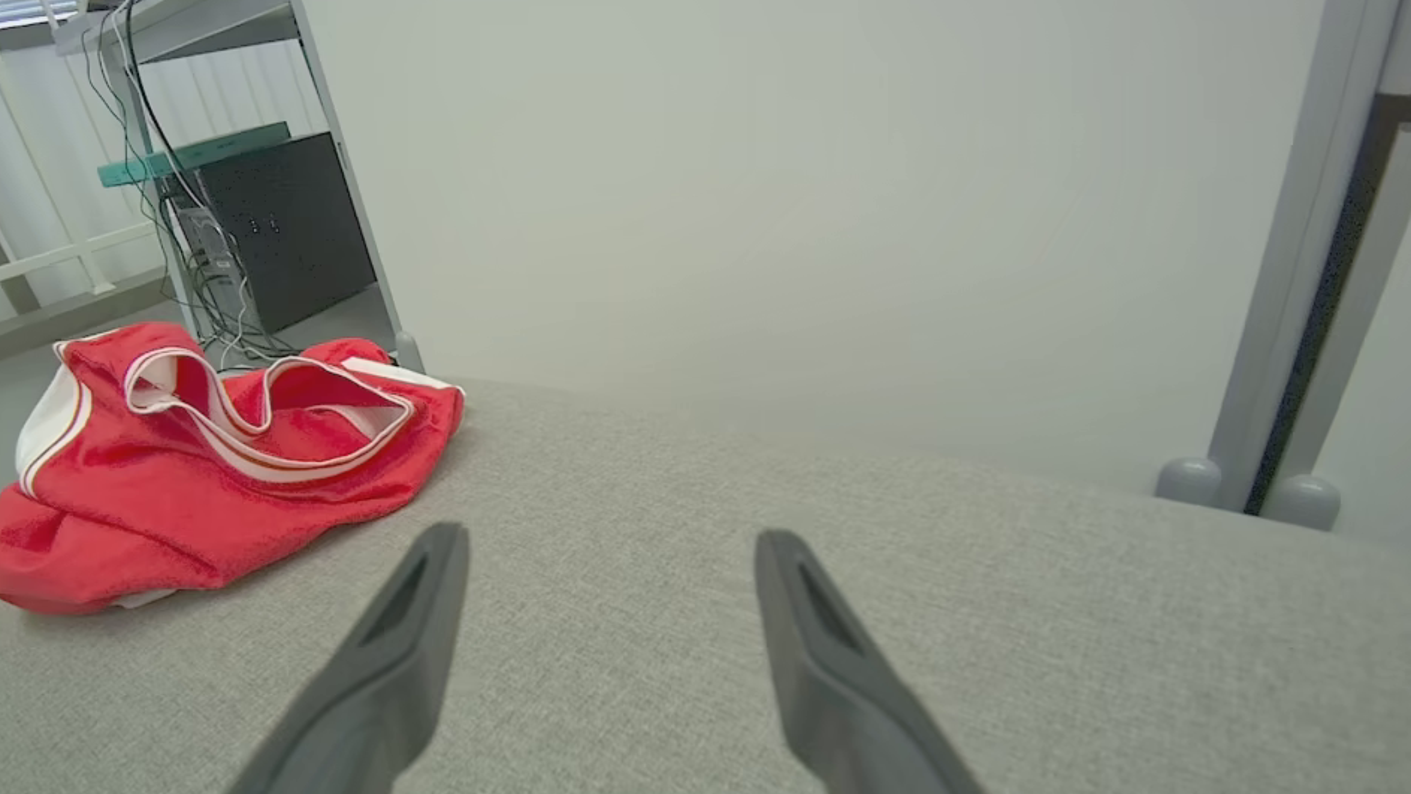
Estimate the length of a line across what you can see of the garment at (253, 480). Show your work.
True size ≈ 19.8 cm
Endpoints: (15, 460), (417, 494)
Apparent size = √((417 - 15)² + (494 - 460)²) = 403 px
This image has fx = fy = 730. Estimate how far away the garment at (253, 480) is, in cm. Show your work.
Distance = focal length × true size / apparent size = 730 × 19.8 / 403 = 35.9 cm
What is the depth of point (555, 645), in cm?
27.7
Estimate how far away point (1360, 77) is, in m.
0.393
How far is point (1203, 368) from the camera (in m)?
0.506
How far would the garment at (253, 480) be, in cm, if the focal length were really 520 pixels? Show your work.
Distance = focal length × true size / apparent size = 520 × 19.8 / 403 = 25.5 cm
